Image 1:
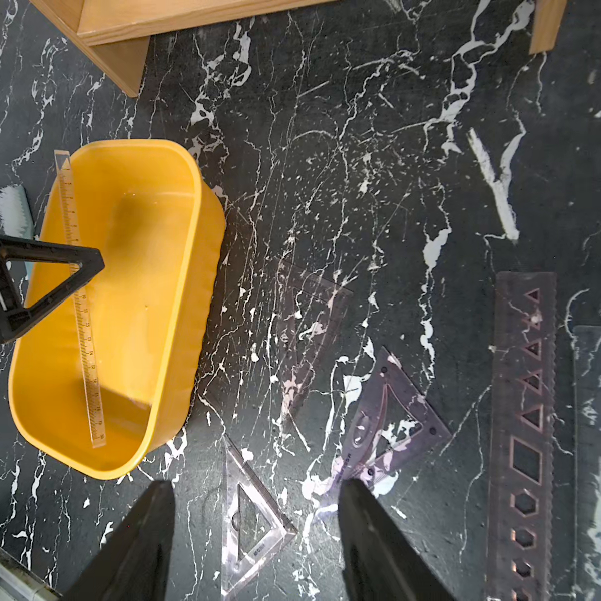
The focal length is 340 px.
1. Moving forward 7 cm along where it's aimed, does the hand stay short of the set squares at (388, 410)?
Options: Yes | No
Yes
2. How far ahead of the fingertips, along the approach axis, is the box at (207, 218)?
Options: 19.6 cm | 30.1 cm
19.6 cm
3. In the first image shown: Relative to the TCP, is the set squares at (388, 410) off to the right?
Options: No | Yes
Yes
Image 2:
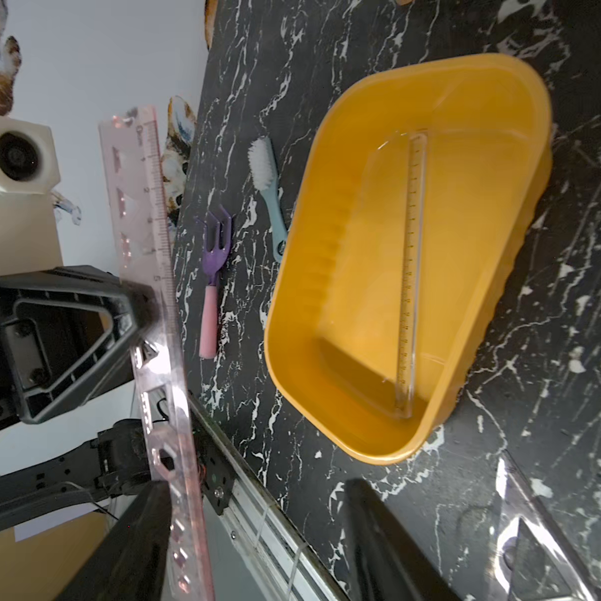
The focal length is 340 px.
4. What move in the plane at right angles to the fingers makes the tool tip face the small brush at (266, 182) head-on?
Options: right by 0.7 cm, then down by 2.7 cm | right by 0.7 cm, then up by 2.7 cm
right by 0.7 cm, then up by 2.7 cm
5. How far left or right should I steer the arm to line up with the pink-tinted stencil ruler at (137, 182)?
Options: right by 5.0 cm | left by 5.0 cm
left by 5.0 cm
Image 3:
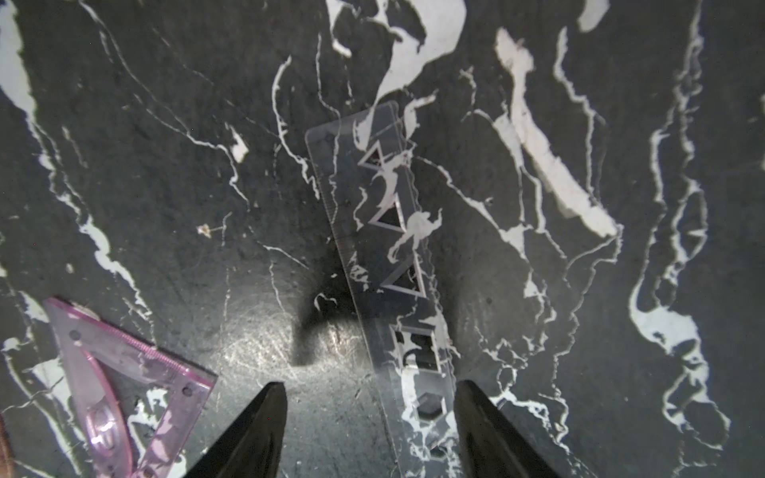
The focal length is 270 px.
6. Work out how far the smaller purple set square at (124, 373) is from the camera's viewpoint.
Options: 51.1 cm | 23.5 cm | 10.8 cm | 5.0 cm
10.8 cm
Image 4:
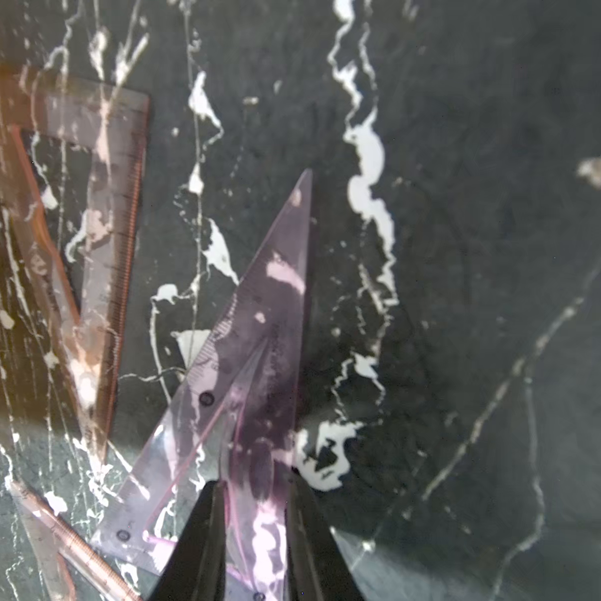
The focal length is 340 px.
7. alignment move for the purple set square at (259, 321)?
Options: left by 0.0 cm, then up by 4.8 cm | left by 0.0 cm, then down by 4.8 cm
left by 0.0 cm, then up by 4.8 cm
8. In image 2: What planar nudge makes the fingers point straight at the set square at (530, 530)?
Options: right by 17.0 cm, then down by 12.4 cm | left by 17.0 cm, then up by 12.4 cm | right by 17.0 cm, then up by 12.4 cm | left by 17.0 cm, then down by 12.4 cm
right by 17.0 cm, then down by 12.4 cm
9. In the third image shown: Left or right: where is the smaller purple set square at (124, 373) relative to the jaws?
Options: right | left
left
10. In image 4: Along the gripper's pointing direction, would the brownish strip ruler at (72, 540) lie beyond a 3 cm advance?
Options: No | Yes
No
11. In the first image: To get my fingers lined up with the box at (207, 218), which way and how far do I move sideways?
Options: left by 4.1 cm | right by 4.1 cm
left by 4.1 cm
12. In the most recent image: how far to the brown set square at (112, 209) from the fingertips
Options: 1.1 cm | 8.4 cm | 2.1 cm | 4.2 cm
8.4 cm
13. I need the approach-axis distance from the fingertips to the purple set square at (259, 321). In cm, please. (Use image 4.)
0.8 cm
